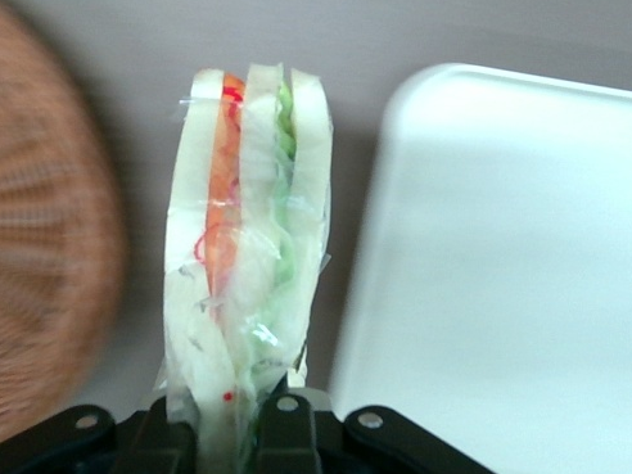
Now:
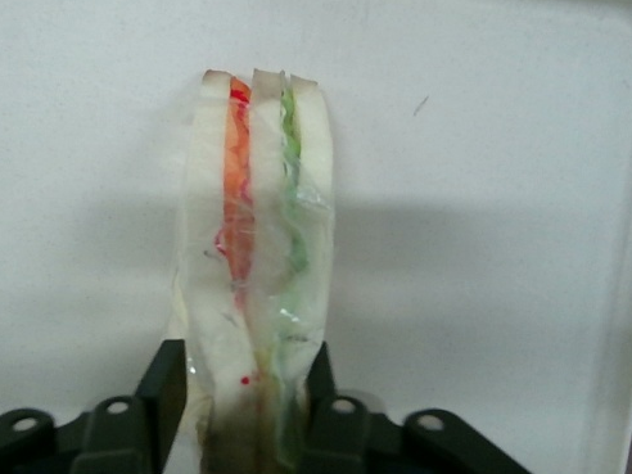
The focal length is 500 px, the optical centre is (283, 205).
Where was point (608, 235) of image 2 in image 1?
out of view
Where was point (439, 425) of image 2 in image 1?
on the gripper
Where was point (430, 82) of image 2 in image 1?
out of view
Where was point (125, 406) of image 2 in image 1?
on the gripper
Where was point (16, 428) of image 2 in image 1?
on the gripper
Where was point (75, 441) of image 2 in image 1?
on the gripper
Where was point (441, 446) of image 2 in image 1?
on the gripper
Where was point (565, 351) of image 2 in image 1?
out of view
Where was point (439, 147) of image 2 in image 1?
out of view
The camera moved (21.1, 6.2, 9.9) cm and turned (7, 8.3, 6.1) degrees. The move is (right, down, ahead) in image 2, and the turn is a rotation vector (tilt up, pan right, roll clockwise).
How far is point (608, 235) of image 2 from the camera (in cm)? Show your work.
In image 1: out of view, so can't triangulate
Depth by eye ≈ 22.4 cm
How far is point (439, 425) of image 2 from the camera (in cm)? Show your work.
In image 1: it moves with the camera, so can't triangulate
Depth by eye ≈ 10.6 cm
